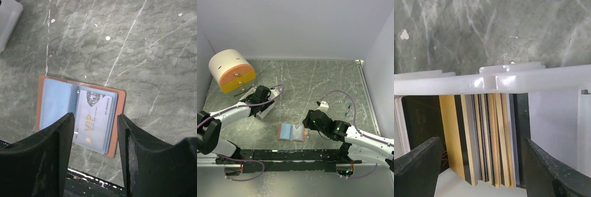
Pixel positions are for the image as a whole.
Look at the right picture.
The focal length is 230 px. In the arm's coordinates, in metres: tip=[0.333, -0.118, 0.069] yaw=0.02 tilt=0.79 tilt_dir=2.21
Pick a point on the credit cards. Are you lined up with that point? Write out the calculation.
Credit cards: at (480, 138)
Going straight down, the gripper lands at: (515, 131)
Error right in the picture ≈ -0.032 m
Error up in the picture ≈ -0.010 m
Picture right, in the arm's axes = (cos(yaw), sin(yaw)) = (cos(0.02), sin(0.02)) = (1.000, 0.020)
Picture up, in the arm's axes = (-sin(yaw), cos(yaw)) = (-0.020, 1.000)
Move = error right × picture right + error up × picture up = -0.032 × (1.000, 0.020) + (-0.010) × (-0.020, 1.000) = (-0.032, -0.011) m
Goal = tip + move = (0.333, -0.118) + (-0.032, -0.011) = (0.301, -0.129) m
Length of the move = √((-0.032)² + (-0.011)²) = 0.034 m
Lined up (within 0.02 m)? 0.034 ≥ 0.02, so no
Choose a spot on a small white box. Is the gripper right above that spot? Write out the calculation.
Small white box: at (491, 81)
Going straight down, the gripper lands at: (515, 131)
Error right in the picture ≈ 0.013 m (as if seen from straight overhead; perspective puts the point's pixel left of the landing spot)
Error up in the picture ≈ 0.044 m
Picture right, in the arm's axes = (cos(yaw), sin(yaw)) = (cos(0.02), sin(0.02)) = (1.000, 0.020)
Picture up, in the arm's axes = (-sin(yaw), cos(yaw)) = (-0.020, 1.000)
Move = error right × picture right + error up × picture up = 0.013 × (1.000, 0.020) + 0.044 × (-0.020, 1.000) = (0.012, 0.044) m
Goal = tip + move = (0.333, -0.118) + (0.012, 0.044) = (0.345, -0.074) m
Length of the move = √(0.012² + 0.044²) = 0.046 m
Lined up (within 0.02 m)? 0.046 ≥ 0.02, so no
